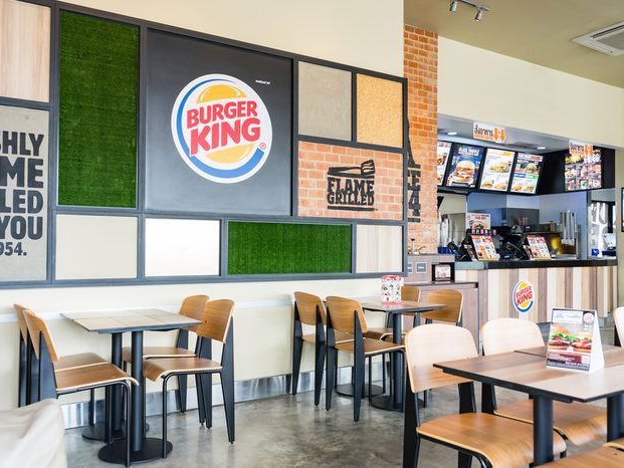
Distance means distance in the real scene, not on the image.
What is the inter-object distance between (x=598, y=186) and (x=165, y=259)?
25.5 ft

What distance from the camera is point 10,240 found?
147 inches

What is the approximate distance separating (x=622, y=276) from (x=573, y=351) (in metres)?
7.53

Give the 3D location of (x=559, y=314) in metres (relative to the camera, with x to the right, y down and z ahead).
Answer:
(1.06, 0.35, 2.43)

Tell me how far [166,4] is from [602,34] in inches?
200

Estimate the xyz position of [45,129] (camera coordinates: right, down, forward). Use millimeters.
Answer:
(-1787, -705, 3852)

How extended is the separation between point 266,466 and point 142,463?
2.34ft

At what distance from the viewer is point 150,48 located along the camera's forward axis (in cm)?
426

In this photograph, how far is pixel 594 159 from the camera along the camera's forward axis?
367 inches

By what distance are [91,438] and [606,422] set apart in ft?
9.86

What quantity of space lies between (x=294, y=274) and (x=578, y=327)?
2.84 metres

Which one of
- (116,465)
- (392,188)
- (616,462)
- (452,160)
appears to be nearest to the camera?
(616,462)

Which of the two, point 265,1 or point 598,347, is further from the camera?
point 265,1

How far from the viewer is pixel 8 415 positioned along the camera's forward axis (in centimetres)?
129

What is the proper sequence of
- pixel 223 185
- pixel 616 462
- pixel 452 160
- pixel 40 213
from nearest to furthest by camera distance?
pixel 616 462
pixel 40 213
pixel 223 185
pixel 452 160

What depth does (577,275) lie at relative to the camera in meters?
8.17

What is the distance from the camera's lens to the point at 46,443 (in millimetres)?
1232

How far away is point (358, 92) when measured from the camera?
5.27 meters

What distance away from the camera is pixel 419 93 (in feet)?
21.9

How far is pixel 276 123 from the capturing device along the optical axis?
15.8 ft

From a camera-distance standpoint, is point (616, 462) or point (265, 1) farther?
point (265, 1)

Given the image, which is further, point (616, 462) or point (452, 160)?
point (452, 160)

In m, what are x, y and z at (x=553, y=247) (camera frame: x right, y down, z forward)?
(4.41, 0.25, 10.31)
